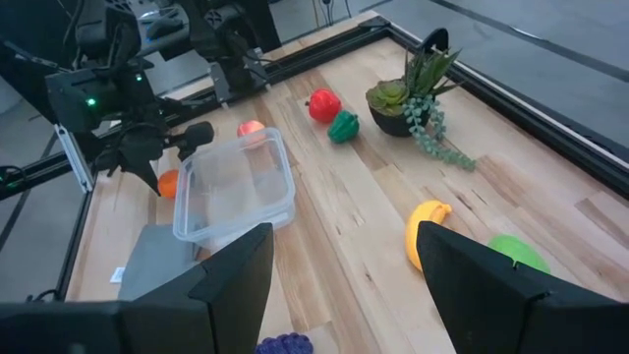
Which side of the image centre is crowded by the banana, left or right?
right
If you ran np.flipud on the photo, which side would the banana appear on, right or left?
right
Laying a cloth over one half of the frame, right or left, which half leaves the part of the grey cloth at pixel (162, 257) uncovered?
right
